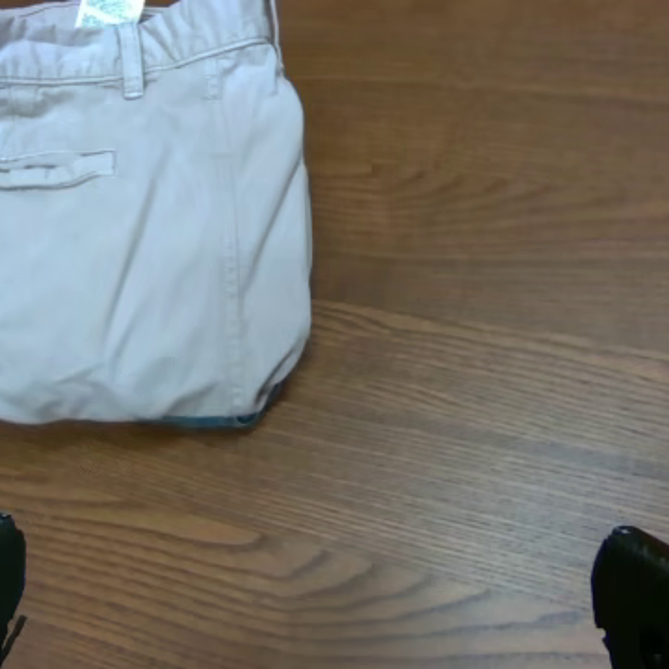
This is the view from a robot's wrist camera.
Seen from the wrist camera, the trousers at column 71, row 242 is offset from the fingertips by 13.1 centimeters to the left.
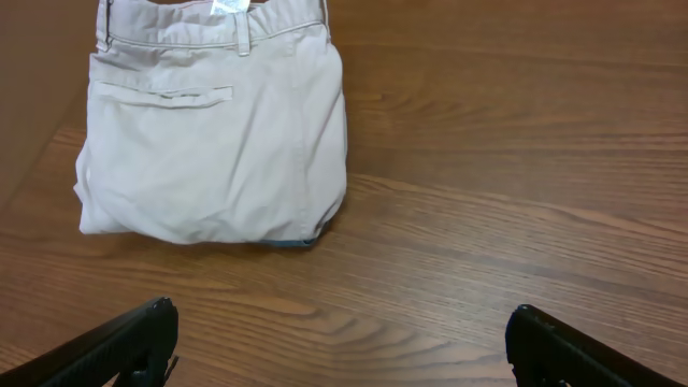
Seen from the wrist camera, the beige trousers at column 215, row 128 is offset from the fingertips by 12.2 centimeters to the left.
